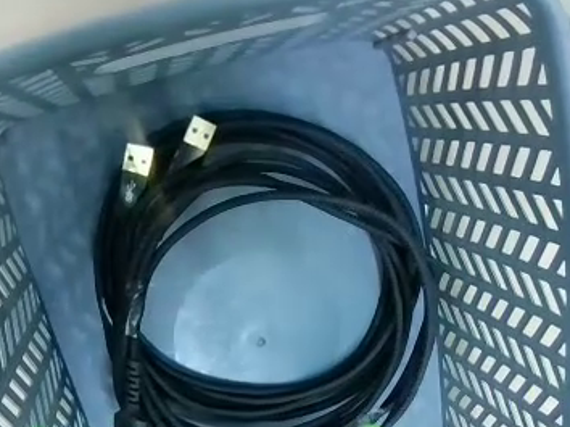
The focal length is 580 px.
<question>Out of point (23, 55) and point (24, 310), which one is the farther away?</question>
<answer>point (24, 310)</answer>
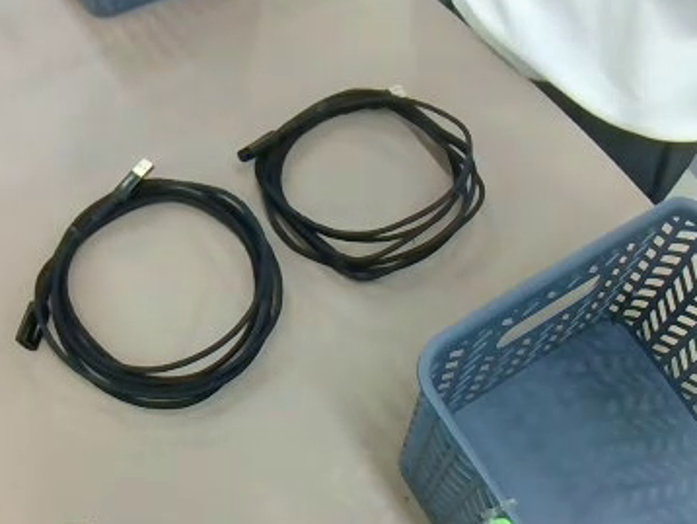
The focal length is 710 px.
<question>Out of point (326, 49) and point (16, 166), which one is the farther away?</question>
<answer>point (326, 49)</answer>
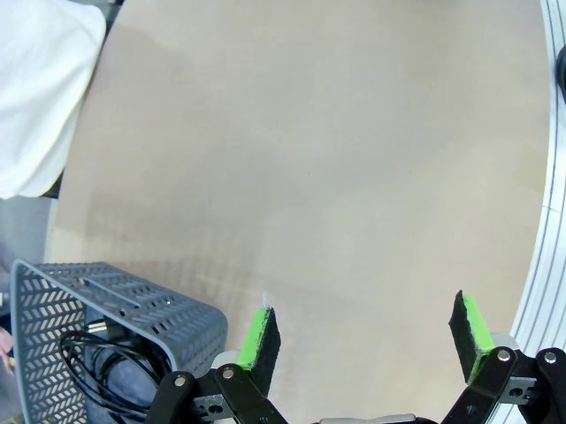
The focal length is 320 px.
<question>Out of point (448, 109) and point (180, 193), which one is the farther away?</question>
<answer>point (180, 193)</answer>
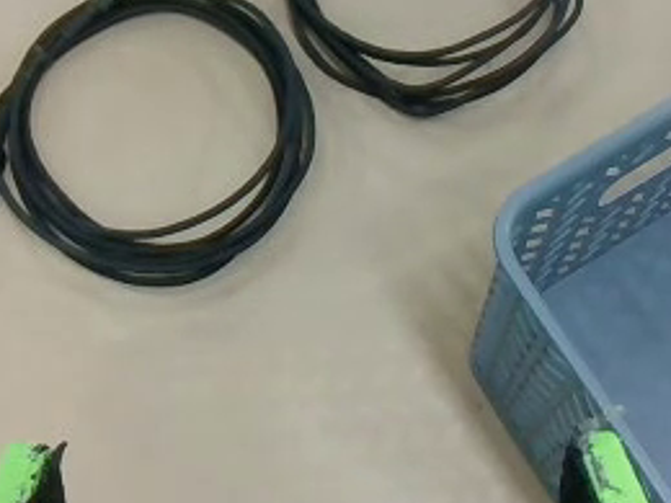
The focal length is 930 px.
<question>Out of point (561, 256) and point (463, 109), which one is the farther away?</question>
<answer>point (463, 109)</answer>
